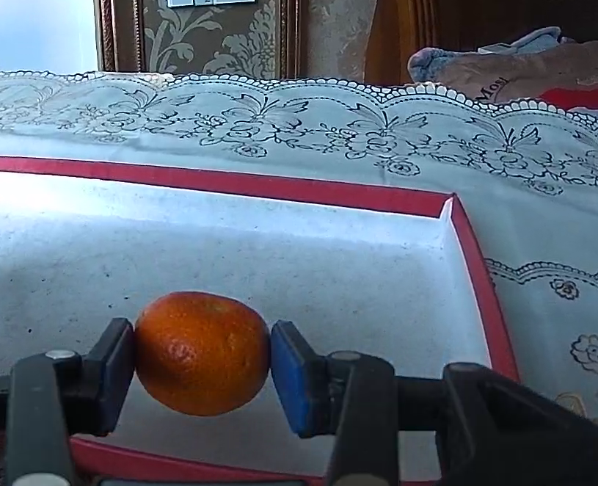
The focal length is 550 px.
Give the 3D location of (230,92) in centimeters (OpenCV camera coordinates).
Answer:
(-7.0, -15.7, 55.5)

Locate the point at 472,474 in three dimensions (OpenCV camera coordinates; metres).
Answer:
(0.022, 0.029, 0.062)

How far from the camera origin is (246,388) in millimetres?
133

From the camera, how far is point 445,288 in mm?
276

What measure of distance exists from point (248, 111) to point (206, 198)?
8.72 inches

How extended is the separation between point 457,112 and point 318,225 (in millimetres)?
301

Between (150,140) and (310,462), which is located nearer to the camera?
(310,462)

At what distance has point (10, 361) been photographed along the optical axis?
210mm

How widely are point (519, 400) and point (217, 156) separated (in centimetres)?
35.6

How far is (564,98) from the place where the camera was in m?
0.98

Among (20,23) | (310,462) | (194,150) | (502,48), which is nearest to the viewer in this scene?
(310,462)

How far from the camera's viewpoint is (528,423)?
77 millimetres

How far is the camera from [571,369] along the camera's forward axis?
22.9 cm

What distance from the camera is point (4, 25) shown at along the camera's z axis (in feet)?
2.44

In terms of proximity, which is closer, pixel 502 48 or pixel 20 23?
pixel 20 23

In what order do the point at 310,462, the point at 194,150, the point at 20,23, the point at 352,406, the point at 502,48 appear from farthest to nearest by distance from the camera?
the point at 502,48 > the point at 20,23 > the point at 194,150 > the point at 310,462 > the point at 352,406

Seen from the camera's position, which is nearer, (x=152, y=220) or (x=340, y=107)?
(x=152, y=220)

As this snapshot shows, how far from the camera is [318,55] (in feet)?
3.73

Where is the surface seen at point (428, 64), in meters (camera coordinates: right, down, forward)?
(0.283, -0.369, 1.095)

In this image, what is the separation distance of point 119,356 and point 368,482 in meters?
0.07

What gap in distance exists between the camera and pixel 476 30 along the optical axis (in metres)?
1.23

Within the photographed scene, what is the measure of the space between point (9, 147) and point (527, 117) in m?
0.51

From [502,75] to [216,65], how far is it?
56.6cm
